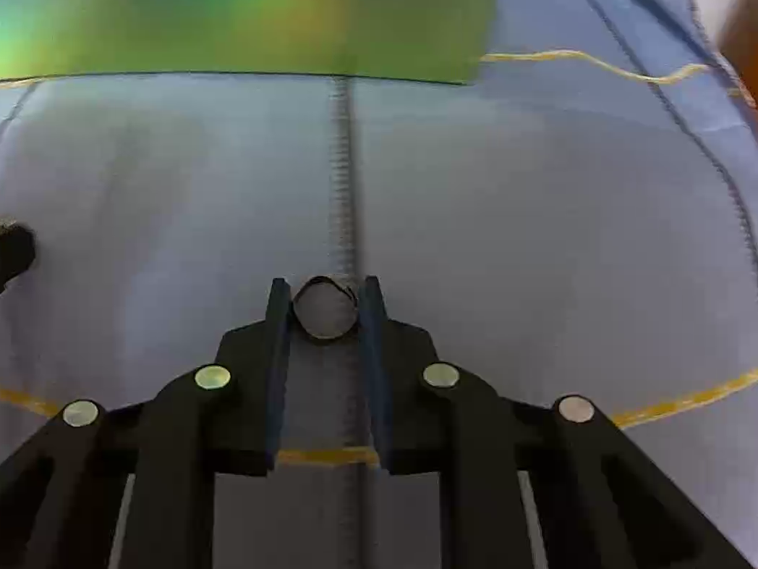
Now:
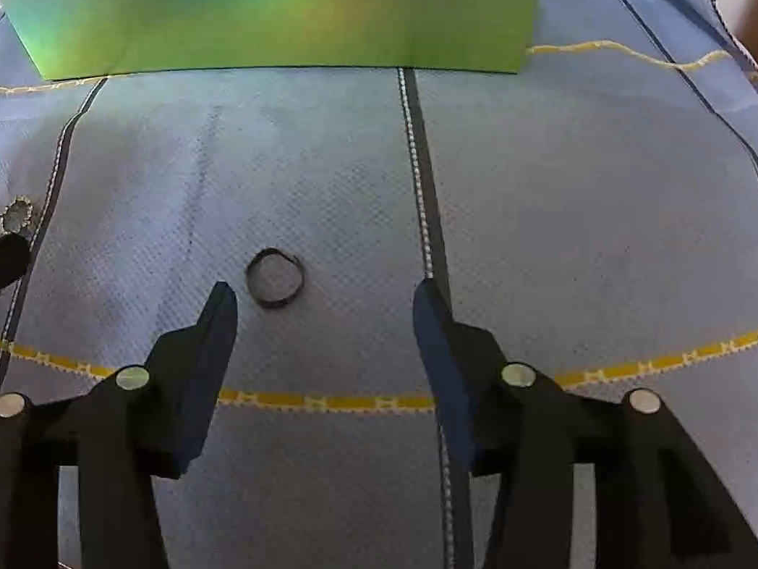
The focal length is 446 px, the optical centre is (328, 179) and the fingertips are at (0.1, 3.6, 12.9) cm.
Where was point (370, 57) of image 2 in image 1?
[320, 64]
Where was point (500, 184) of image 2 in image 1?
[445, 205]
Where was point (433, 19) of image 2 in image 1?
[381, 23]
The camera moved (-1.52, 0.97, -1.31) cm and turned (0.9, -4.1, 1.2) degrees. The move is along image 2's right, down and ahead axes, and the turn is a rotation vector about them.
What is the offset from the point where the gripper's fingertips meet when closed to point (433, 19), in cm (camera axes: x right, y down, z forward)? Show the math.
Match in image 1: (381, 23)
Lens distortion: too large to triangulate
Depth by eye ≈ 17.9 cm
Right of the camera ≈ 4.5 cm
Down from the camera ≈ -6.8 cm
From the fingertips = (right, down, depth) - fingertips = (4.5, -6.8, 17.9) - (0.1, 3.6, 12.9) = (4.4, -10.4, 5.0) cm
Would closing now pinch that exact spot? no
